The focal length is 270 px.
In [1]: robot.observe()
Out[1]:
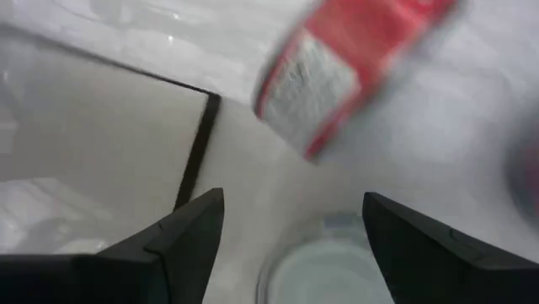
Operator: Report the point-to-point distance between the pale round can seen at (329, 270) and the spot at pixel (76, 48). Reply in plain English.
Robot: Straight-line distance, the pale round can seen at (329, 270) to the spot at pixel (76, 48): 10.1 inches.
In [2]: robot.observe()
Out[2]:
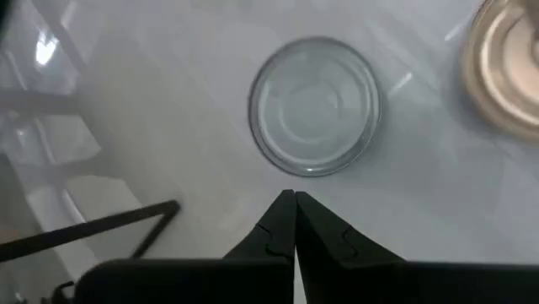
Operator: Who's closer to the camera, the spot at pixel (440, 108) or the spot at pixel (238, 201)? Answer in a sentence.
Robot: Between the spot at pixel (440, 108) and the spot at pixel (238, 201), the one closer to the camera is the spot at pixel (440, 108).
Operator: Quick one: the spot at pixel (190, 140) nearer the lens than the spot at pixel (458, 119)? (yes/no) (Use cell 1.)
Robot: no
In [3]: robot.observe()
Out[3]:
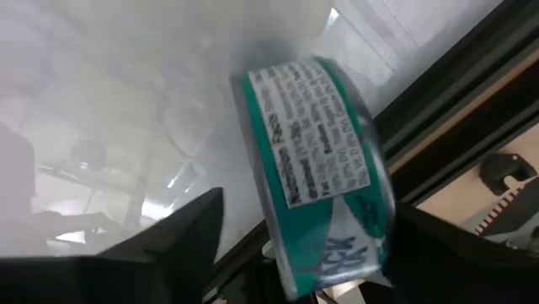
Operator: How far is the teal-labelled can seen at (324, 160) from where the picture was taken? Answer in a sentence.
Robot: Along the camera's viewing axis, the teal-labelled can seen at (324, 160) is 2.8 inches out.
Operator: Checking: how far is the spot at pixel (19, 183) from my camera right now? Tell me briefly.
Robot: The depth of the spot at pixel (19, 183) is 5.6 inches.
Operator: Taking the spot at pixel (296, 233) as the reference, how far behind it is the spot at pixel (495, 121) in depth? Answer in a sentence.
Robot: Relative to the spot at pixel (296, 233), the spot at pixel (495, 121) is further back by 3.7 inches.
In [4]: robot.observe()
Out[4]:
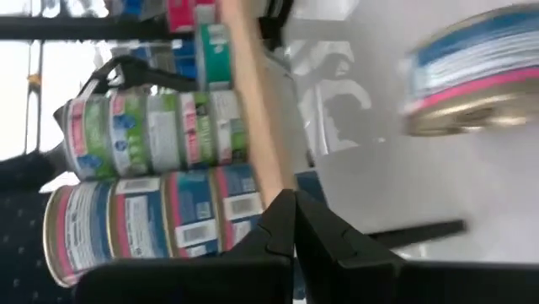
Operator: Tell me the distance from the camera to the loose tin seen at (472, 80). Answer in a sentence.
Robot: The depth at the loose tin seen at (472, 80) is 5.0 inches.
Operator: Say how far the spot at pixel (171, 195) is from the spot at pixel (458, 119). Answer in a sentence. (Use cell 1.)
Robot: A string stretched from the spot at pixel (171, 195) to the spot at pixel (458, 119) would measure 7.5 inches.
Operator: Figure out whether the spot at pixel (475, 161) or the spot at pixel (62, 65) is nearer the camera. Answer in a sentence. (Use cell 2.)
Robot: Checking the spot at pixel (62, 65) against the spot at pixel (475, 161), the one with less depth is the spot at pixel (475, 161).
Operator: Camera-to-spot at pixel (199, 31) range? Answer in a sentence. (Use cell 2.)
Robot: The spot at pixel (199, 31) lies at roughly 9.6 inches from the camera.
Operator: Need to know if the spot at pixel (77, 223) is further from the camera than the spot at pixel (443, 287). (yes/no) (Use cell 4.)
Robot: yes
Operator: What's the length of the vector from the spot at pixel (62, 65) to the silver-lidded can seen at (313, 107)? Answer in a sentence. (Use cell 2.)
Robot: Measured in 3D, the distance from the spot at pixel (62, 65) to the silver-lidded can seen at (313, 107) is 14.1 inches.
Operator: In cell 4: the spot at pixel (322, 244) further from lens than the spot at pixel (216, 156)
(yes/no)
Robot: no
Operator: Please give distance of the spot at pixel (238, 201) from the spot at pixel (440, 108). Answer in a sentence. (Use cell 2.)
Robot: The actual distance between the spot at pixel (238, 201) and the spot at pixel (440, 108) is close to 6.5 inches.
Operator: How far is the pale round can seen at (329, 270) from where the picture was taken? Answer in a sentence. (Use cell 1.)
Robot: Looking through the camera, the pale round can seen at (329, 270) is about 5.4 inches away.
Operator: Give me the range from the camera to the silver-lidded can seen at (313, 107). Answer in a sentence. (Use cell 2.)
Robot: Looking through the camera, the silver-lidded can seen at (313, 107) is about 6.7 inches away.
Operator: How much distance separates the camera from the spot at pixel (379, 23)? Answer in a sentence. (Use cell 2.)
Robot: Along the camera's viewing axis, the spot at pixel (379, 23) is 7.0 inches out.
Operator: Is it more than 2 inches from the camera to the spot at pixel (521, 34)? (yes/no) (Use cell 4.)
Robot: yes
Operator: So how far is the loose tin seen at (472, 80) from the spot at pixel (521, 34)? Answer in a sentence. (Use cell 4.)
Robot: The 3D distance between the loose tin seen at (472, 80) and the spot at pixel (521, 34) comes to 1.0 inches.
